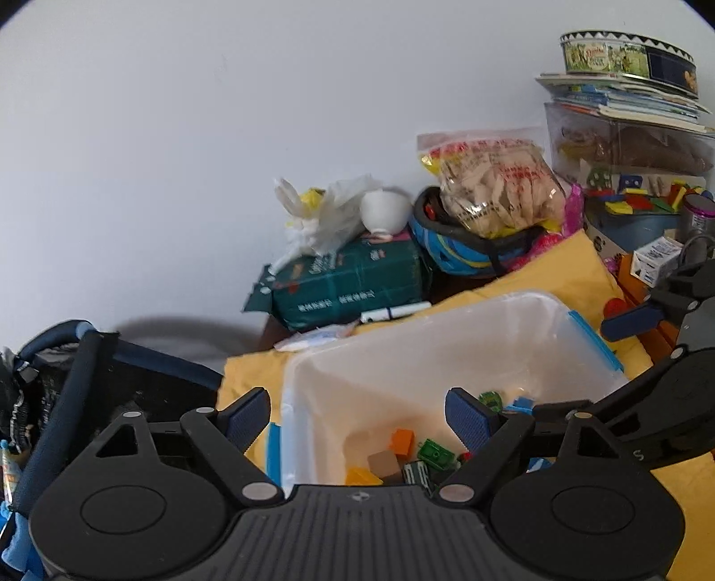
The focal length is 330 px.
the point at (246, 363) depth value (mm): 472
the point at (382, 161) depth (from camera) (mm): 581
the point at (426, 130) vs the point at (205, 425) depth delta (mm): 454
